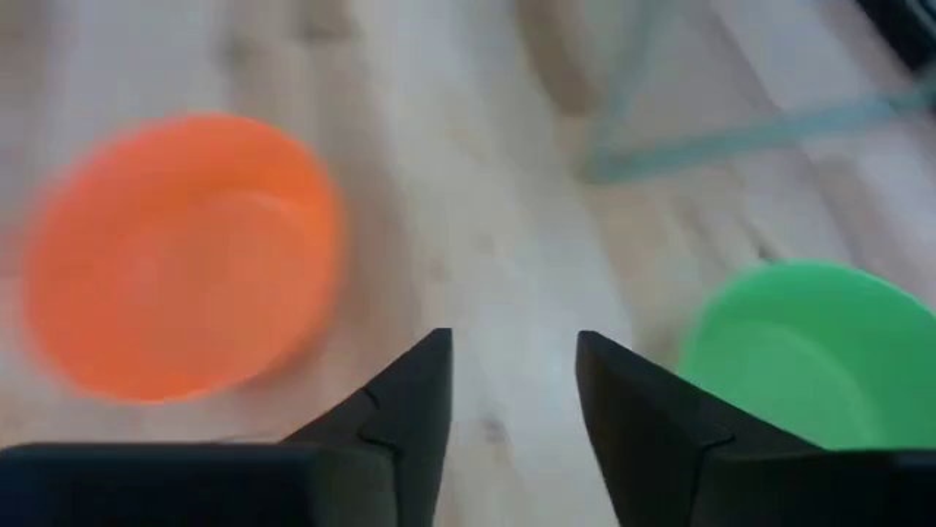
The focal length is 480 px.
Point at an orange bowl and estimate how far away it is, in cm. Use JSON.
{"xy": [186, 240], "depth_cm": 22.4}
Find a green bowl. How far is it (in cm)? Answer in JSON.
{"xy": [810, 343], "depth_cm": 19.8}
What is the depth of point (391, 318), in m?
0.215
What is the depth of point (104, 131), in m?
0.252
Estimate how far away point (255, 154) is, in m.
0.205
